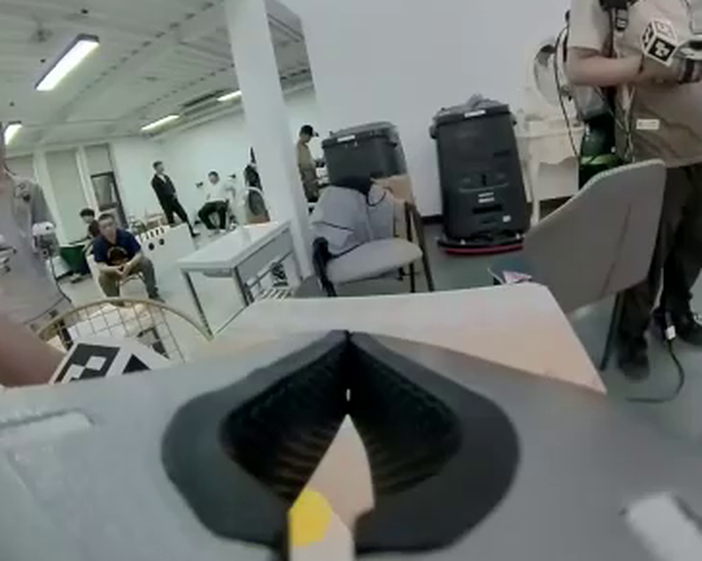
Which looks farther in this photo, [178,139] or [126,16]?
[178,139]

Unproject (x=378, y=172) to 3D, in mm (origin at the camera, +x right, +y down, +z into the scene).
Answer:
(199, -737, 1906)

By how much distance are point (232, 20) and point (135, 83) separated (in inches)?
105.34

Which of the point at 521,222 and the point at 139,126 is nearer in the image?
the point at 521,222

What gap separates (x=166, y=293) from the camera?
3.27 m

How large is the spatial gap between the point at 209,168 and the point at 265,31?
3.67 m

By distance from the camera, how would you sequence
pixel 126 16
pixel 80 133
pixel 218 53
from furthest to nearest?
pixel 80 133, pixel 218 53, pixel 126 16

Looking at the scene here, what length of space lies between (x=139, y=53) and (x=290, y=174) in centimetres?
251.4

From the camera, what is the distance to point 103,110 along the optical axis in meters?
3.29

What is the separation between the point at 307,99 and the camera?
4.39m

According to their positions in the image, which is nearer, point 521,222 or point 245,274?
point 245,274

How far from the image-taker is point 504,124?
5.058 feet

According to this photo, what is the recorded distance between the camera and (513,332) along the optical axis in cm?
43.5

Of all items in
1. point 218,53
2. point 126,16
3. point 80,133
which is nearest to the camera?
point 126,16

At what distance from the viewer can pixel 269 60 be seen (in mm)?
1651

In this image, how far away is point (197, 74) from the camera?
3.22 m

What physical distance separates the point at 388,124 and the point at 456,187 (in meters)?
0.72

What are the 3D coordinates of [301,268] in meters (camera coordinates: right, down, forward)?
(-0.374, -0.080, 2.234)

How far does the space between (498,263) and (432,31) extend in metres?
2.20

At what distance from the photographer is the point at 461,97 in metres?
2.09

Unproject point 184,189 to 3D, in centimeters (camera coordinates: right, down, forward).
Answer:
(-324.6, -158.7, 496.1)

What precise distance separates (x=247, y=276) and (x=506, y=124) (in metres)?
1.86

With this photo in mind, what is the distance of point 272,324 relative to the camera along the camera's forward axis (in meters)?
0.61
